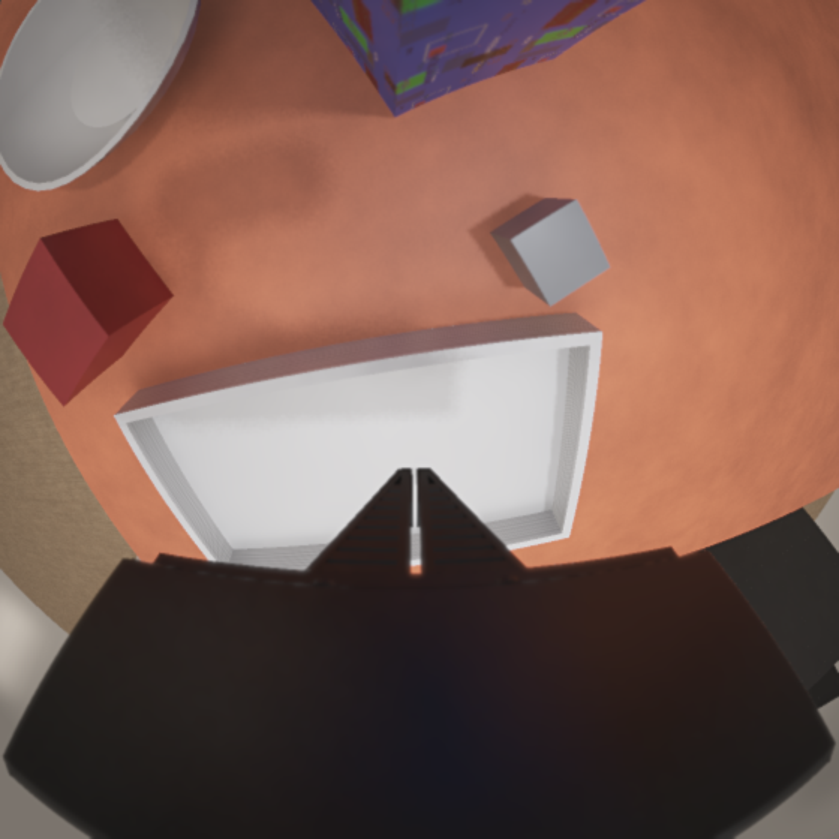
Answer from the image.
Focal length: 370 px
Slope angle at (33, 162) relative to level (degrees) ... 62°
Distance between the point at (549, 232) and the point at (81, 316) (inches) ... 6.5 inches
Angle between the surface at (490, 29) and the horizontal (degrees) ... 90°
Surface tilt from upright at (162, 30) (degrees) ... 90°
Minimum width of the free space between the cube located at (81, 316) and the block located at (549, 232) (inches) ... 5.5 inches
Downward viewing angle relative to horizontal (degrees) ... 57°
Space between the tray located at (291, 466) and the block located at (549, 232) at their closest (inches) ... 0.5 inches
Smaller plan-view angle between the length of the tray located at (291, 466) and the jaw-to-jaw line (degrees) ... 7°
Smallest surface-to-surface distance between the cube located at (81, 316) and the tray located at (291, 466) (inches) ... 0.8 inches
